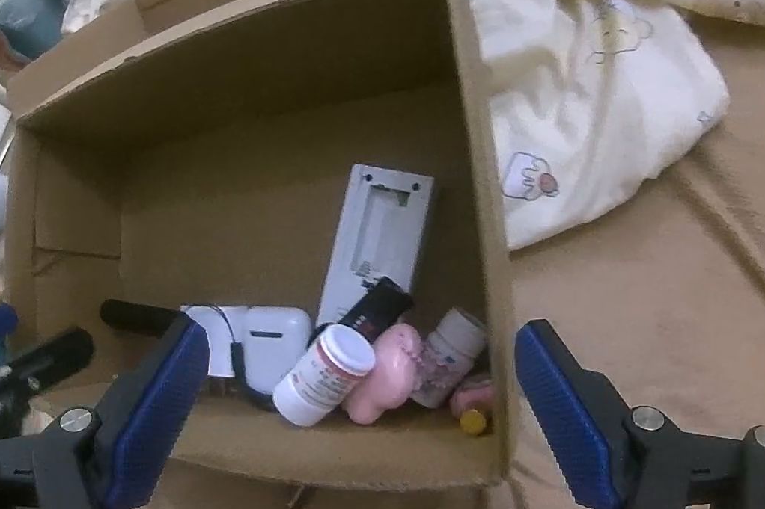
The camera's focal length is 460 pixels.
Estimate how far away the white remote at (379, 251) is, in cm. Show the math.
Real size ≈ 4.5 cm
Edges: (334, 242), (418, 260)
Size in pixels = sqrt((418 - 334)^2 + (260 - 242)^2) = 86 px
Distance from the camera = focal length * real size / size in pixels = 460 * 4.5 / 86 = 24.1 cm
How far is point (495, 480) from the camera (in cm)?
12.2
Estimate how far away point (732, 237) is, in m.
0.187
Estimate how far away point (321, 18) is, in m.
0.187
